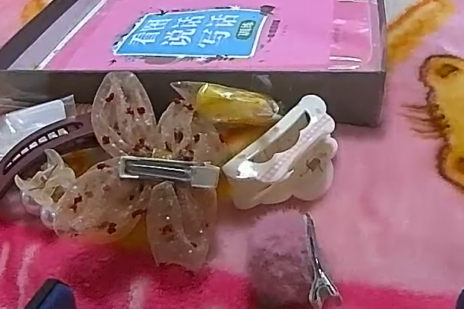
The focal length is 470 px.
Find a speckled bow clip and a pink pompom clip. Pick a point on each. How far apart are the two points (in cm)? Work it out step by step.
Speckled bow clip: at (146, 174), depth ≈ 21.5 cm
Pink pompom clip: at (279, 265), depth ≈ 19.6 cm
Offset across the image ≈ 7.2 cm
Depth offset = 21.5 − 19.6 = 1.9 cm
Total distance = √(offset across the image² + depth offset²) = √(7.2² + 1.9²) = 7.4 cm
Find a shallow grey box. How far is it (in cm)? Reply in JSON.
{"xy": [367, 105], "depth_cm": 28.8}
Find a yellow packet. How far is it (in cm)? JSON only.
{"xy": [226, 105], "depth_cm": 24.7}
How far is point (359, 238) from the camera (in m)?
0.233
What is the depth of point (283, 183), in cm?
24.6
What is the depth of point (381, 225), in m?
0.237
